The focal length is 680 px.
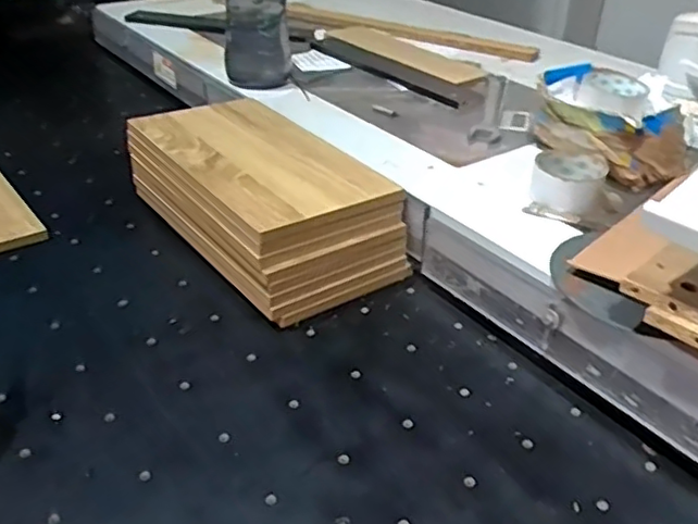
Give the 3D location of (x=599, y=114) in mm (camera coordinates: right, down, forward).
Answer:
(305, -179, 825)

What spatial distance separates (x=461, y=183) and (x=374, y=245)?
15.1 cm

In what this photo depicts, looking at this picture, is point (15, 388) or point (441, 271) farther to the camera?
point (441, 271)

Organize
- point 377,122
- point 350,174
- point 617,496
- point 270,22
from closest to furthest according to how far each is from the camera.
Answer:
point 617,496
point 350,174
point 377,122
point 270,22

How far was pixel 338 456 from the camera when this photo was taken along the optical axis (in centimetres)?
61.1

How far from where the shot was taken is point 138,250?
3.001 feet

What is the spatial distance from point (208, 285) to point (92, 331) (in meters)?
0.15

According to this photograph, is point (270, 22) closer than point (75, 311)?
No

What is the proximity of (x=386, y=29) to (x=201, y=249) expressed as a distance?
828mm

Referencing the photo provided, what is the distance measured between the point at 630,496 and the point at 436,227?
35.4 cm

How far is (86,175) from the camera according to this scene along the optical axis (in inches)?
43.96

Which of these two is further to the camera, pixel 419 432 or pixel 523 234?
pixel 523 234

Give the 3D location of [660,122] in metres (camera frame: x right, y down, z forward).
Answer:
(0.373, -0.167, 0.810)

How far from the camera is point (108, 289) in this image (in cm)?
82.1

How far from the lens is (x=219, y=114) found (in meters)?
1.02

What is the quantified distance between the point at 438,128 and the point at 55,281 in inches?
23.10

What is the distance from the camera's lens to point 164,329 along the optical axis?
0.77m

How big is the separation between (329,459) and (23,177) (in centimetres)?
81.7

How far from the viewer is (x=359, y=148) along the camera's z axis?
1.01 m

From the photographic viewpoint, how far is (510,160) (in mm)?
908

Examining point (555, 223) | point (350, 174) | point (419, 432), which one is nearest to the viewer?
point (419, 432)

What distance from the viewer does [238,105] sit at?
1052 mm

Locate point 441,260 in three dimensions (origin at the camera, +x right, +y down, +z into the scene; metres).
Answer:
(0.109, -0.002, 0.797)
